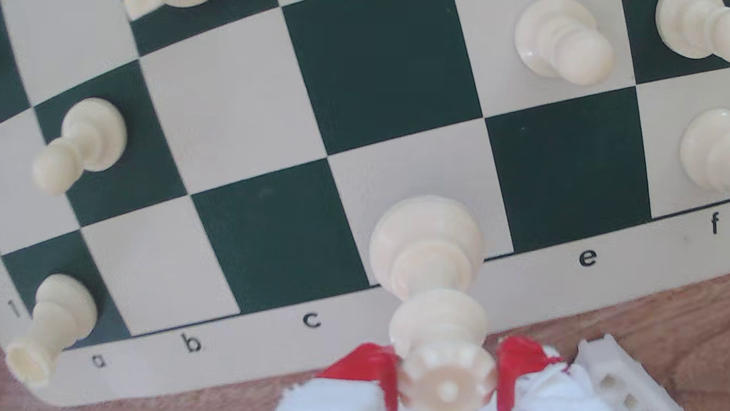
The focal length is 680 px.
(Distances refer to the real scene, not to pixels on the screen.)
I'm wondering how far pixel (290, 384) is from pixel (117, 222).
6.7 cm.

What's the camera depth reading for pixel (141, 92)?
14.9 cm.

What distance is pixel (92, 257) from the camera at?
17.0 cm.

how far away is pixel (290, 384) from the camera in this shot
18.5 cm.

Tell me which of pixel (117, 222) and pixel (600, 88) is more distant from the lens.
Pixel (117, 222).

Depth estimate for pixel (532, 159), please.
15.1 cm.

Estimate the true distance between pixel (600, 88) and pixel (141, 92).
10.6 cm.

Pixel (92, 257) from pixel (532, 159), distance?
11.8 cm.

